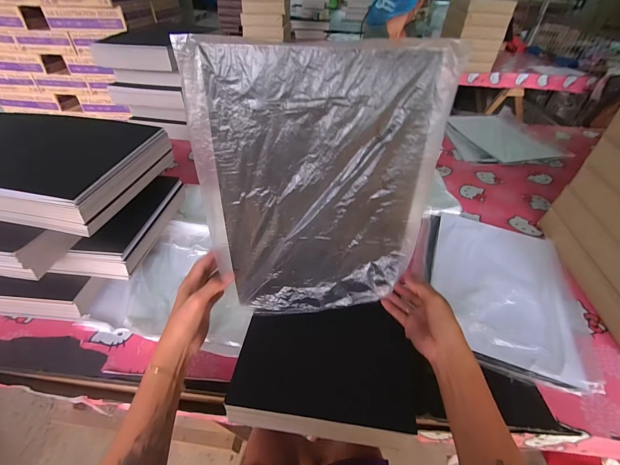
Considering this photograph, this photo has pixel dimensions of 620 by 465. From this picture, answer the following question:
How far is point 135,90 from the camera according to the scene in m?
1.12

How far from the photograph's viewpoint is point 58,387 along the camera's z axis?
0.48m

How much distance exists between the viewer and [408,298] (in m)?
0.51

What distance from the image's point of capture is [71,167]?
0.90m

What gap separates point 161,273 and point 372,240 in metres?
0.44

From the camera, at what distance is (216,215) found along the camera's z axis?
0.40 meters

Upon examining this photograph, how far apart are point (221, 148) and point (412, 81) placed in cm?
22.5

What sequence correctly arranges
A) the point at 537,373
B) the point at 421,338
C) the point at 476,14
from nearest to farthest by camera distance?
the point at 421,338
the point at 537,373
the point at 476,14

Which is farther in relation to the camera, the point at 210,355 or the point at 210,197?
the point at 210,355

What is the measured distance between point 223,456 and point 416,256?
1085mm

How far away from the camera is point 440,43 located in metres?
0.31

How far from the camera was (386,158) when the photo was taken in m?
0.36

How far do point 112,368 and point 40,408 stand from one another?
1205 mm

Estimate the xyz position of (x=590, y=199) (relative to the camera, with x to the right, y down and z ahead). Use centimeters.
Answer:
(60.2, -7.1, 64.7)

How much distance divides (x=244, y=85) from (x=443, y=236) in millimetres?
607

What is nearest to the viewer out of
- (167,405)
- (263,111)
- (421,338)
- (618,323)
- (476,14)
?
(263,111)

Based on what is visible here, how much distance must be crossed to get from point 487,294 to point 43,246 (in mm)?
800

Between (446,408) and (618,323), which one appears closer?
(446,408)

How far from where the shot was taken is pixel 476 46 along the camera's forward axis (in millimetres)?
2049

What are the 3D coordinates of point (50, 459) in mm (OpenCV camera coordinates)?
(-956, 837, 1112)

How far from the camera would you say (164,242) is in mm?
676

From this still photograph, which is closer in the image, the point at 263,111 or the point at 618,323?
the point at 263,111

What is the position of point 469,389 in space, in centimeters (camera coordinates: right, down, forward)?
(19.4, 19.1, 36.7)
